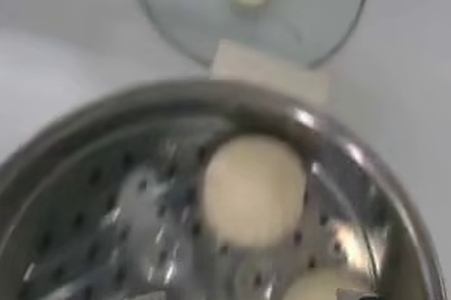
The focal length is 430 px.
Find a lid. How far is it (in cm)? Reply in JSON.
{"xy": [309, 7], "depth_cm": 50.2}
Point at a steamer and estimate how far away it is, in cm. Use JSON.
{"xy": [8, 235], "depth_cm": 27.7}
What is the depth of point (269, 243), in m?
0.310
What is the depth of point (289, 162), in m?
0.302
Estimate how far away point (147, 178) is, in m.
0.311
